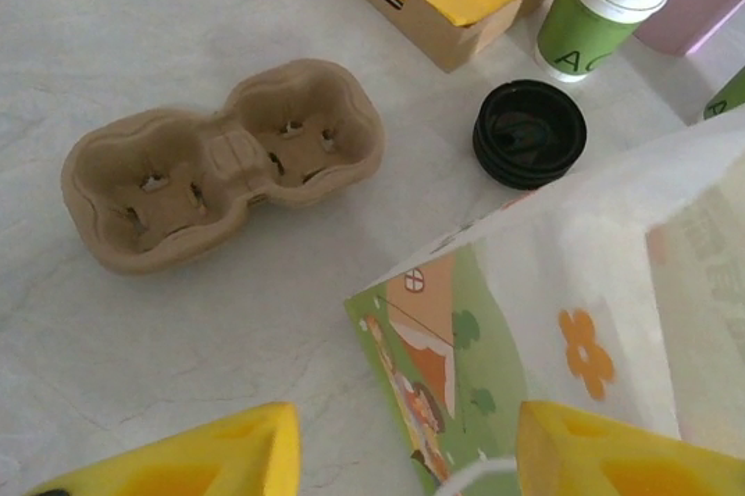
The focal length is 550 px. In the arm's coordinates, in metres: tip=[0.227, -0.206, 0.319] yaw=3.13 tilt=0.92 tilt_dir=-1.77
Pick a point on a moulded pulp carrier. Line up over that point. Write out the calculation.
Moulded pulp carrier: at (224, 161)
Where the gripper would land: (297, 472)
Gap right in the picture: about -0.066 m
Gap up in the picture: about 0.191 m
Picture right, in the arm's axes = (cos(yaw), sin(yaw)) = (cos(3.13), sin(3.13)) = (-1.000, 0.012)
Picture up, in the arm's axes = (-sin(yaw), cos(yaw)) = (-0.012, -1.000)
Move = gap right * picture right + gap up * picture up = -0.066 * (-1.000, 0.012) + 0.191 * (-0.012, -1.000) = (0.064, -0.192) m
New position = tip + move = (0.227, -0.206) + (0.064, -0.192) = (0.291, -0.398) m
Distance to move = sqrt(0.064^2 + (-0.192)^2) = 0.202 m
Lined up already (within 0.02 m)? 0.202 >= 0.02, so no
